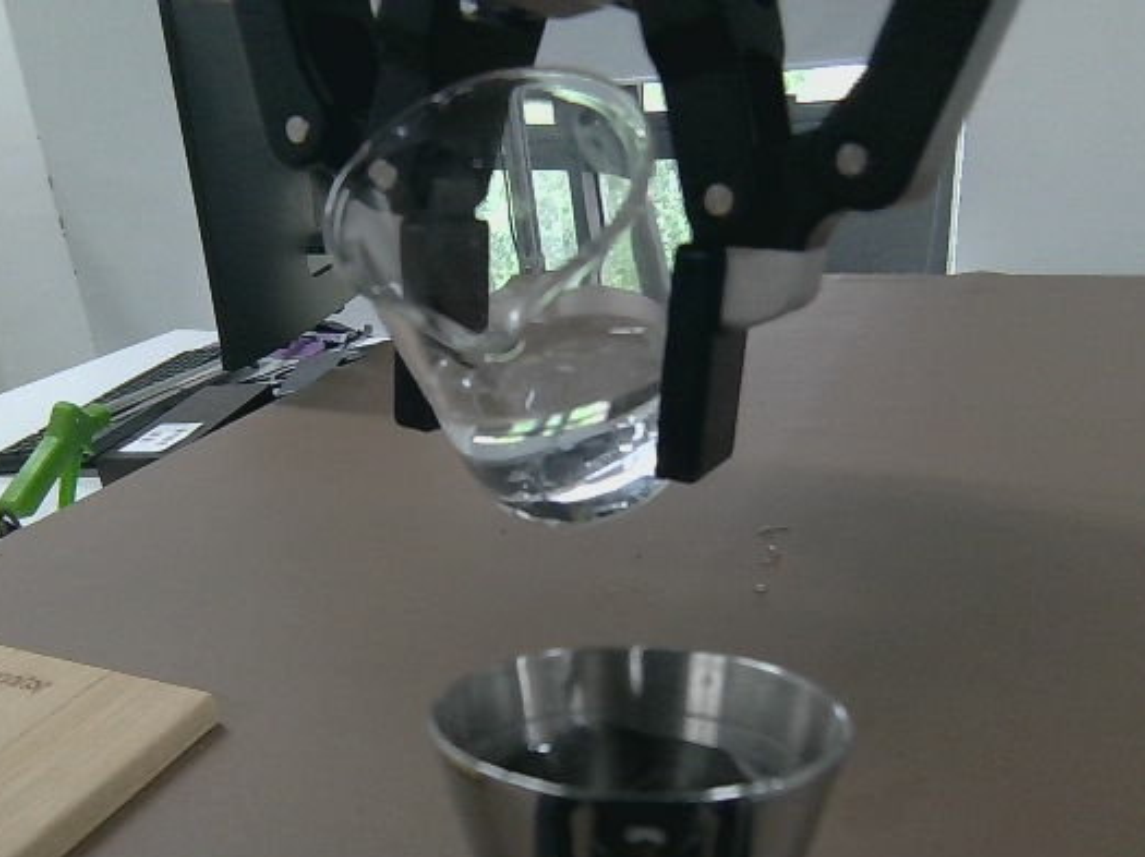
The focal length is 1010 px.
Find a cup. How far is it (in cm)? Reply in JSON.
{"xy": [491, 219], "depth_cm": 15.1}
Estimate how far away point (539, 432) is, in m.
0.159
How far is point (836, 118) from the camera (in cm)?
13.4
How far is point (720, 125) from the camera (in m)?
0.137
